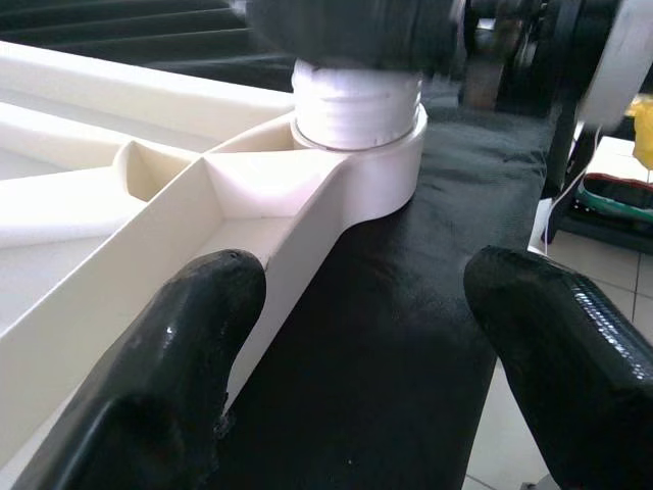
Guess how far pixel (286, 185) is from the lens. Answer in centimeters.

15.9

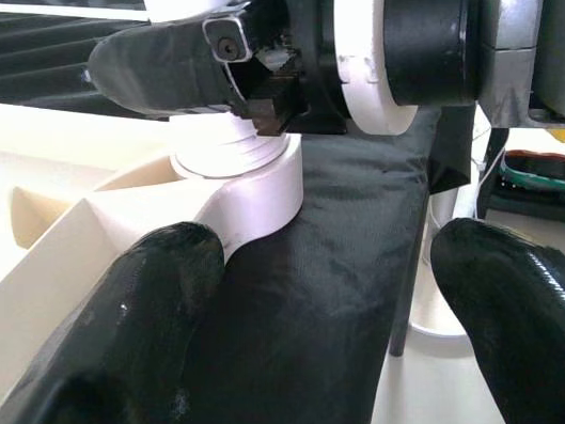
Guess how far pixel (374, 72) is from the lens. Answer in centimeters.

9.2

